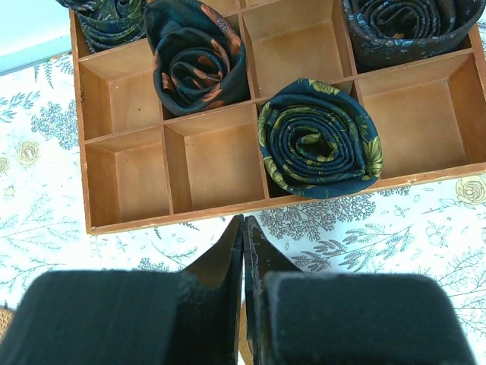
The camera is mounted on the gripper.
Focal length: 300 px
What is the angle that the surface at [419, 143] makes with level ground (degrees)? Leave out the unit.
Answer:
0
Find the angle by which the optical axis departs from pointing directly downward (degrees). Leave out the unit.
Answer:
14
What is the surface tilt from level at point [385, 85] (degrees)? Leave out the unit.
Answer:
88
